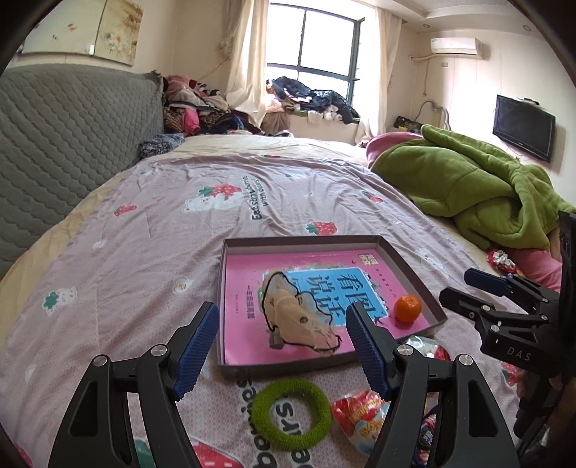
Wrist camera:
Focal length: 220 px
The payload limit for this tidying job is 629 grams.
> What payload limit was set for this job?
The payload limit is 629 grams.
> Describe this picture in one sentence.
Black robot grippers reach over a bed with a patterned sheet, where a dark-edged tray with a pink and blue inside sits among a green ring and shiny packets, with piles of clothes and a window behind.
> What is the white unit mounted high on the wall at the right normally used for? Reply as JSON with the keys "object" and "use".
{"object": "air conditioner", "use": "cooling the air in a room"}
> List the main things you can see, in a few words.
Bed, tray, green ring, shiny packets, green blanket, clothes, window, curtains, screen, air conditioner, robot grippers
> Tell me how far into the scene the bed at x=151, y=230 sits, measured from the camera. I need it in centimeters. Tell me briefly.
The depth of the bed at x=151, y=230 is 39.8 cm.
